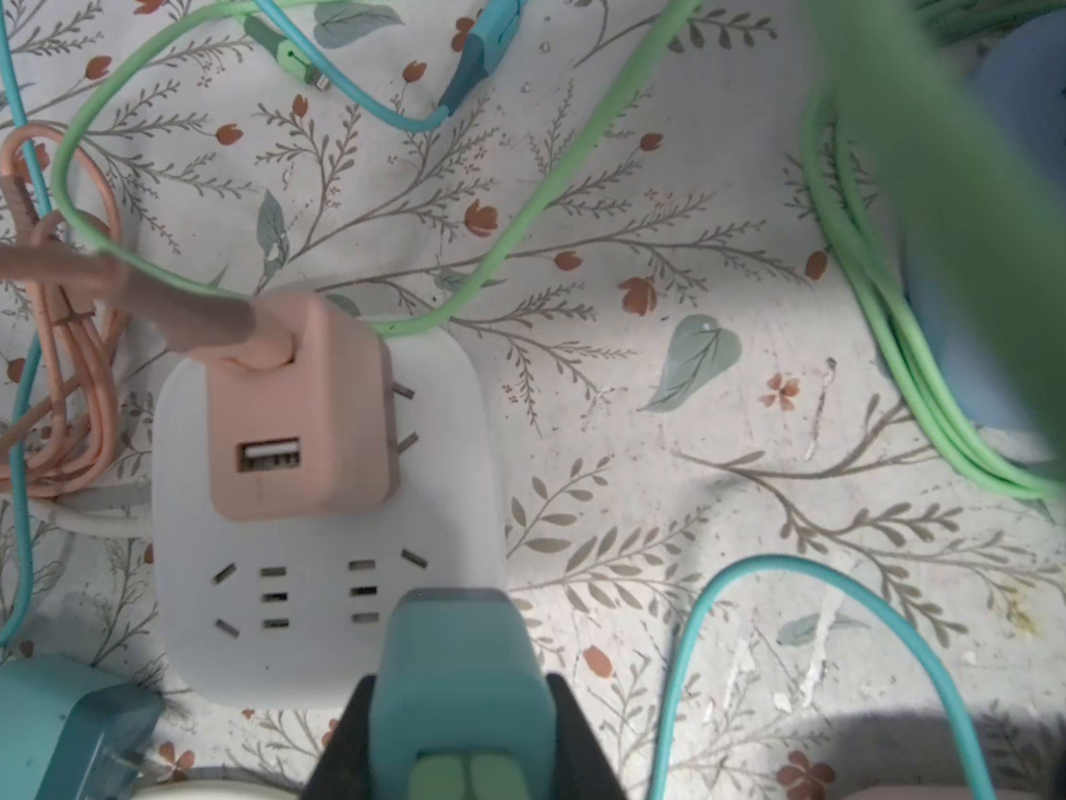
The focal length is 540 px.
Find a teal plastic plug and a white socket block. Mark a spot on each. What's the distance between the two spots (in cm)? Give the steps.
Teal plastic plug: pixel (42, 771), depth ≈ 15.2 cm
White socket block: pixel (275, 595), depth ≈ 14.6 cm
Difference across the image ≈ 8.4 cm
Depth difference = 15.2 - 14.6 = 0.6 cm
Total distance = √(difference across the image² + depth difference²) = √(8.4² + 0.6²) = 8.4 cm
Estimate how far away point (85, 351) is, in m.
0.170
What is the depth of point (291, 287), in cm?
18.5
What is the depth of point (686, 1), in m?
0.171
